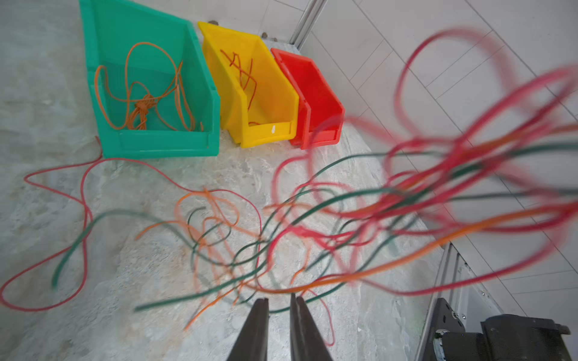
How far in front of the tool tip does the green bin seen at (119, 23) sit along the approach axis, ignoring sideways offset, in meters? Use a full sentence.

Ignoring sideways offset, the green bin seen at (119, 23) is ahead of the fingertips along the gripper's pointing direction by 0.247 m.

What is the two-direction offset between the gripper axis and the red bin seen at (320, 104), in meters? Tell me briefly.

You'd move 0.085 m right and 0.044 m up.

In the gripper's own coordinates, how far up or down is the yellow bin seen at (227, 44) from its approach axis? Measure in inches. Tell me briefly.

The gripper should go 5.4 in up.

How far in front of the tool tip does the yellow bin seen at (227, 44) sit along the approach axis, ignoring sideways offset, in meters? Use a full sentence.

Ignoring sideways offset, the yellow bin seen at (227, 44) is ahead of the fingertips along the gripper's pointing direction by 0.339 m.

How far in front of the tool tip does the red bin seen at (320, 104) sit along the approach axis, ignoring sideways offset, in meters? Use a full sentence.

Ignoring sideways offset, the red bin seen at (320, 104) is ahead of the fingertips along the gripper's pointing direction by 0.405 m.

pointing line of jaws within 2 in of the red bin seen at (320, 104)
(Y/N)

N

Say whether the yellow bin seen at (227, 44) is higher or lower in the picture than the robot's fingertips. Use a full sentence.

In the picture, the yellow bin seen at (227, 44) appears higher than the robot's fingertips.

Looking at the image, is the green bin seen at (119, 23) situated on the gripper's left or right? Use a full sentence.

For alignment with the green bin seen at (119, 23), the direction of travel is left.

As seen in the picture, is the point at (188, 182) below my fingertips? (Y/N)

N.

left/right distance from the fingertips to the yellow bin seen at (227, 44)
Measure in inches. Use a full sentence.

I need to move sideways to line up with the yellow bin seen at (227, 44), and the move is 3.5 in left.

